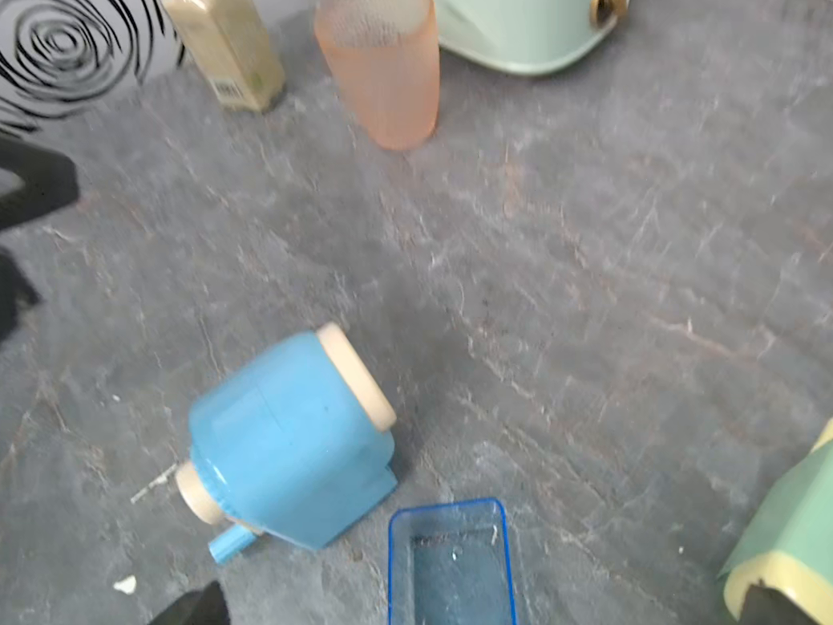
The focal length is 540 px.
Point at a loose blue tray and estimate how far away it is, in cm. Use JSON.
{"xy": [451, 584], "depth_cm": 24.0}
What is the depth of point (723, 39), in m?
0.400
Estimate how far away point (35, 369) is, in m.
0.321
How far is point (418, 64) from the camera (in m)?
0.327
